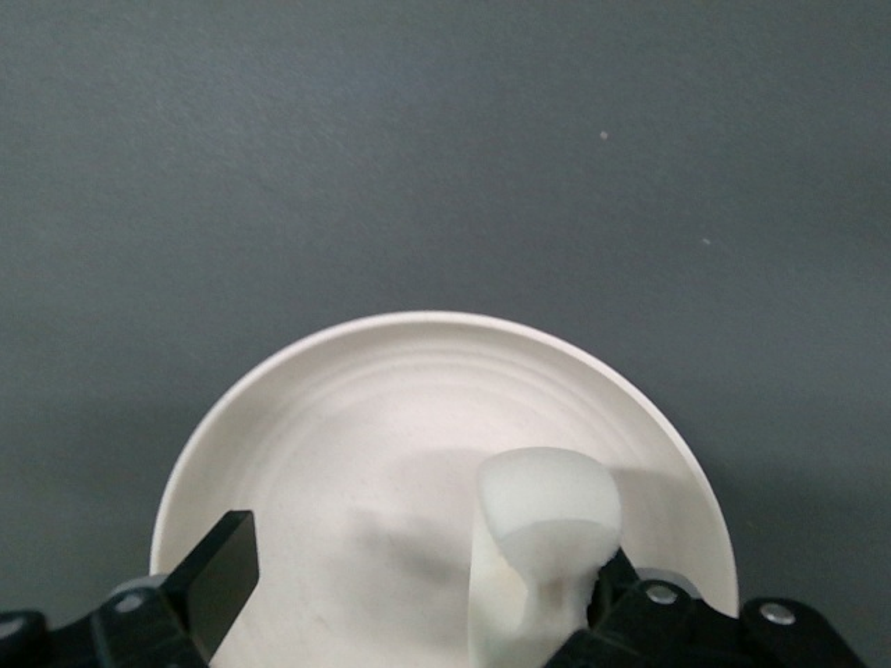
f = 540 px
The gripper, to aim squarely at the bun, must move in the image up.
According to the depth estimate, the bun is 5 inches from the camera.
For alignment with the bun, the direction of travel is right.
